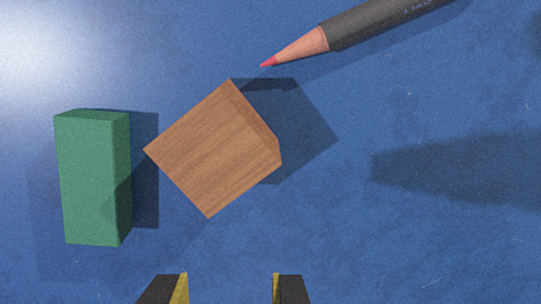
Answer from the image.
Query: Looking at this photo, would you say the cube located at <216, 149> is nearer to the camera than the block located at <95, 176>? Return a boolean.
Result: true
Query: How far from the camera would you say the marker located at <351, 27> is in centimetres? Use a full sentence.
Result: Judging by eye, the marker located at <351, 27> is 16.8 cm from the camera.
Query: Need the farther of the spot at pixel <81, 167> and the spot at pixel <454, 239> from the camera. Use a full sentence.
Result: Ranking the spot at pixel <81, 167> and the spot at pixel <454, 239> by depth, the farther comes out as the spot at pixel <454, 239>.
